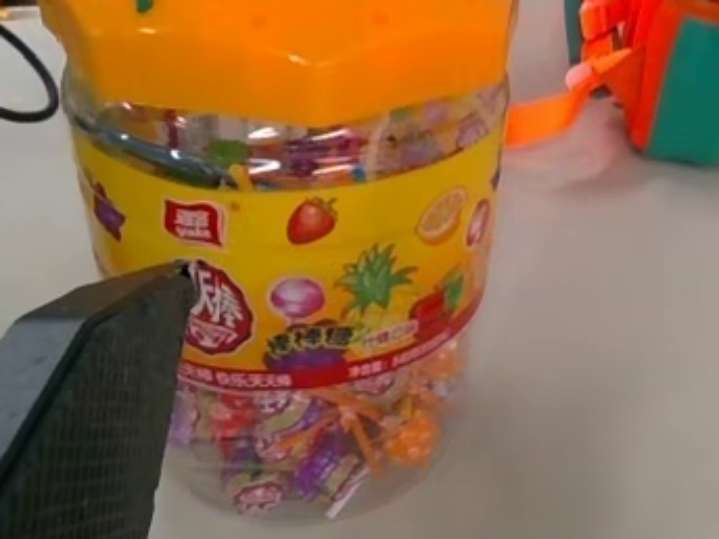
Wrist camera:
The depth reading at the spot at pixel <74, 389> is 7.2cm.
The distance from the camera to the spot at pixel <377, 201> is 21.4cm.
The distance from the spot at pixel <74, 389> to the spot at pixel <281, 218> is 13.8cm.
